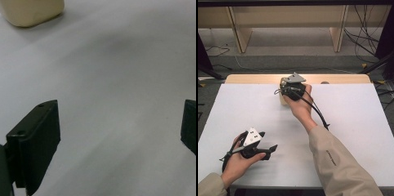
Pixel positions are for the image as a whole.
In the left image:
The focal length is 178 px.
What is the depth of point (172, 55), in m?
0.20
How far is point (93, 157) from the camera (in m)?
0.13
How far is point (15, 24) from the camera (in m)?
0.24
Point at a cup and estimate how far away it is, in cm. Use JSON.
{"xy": [31, 10], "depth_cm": 22.8}
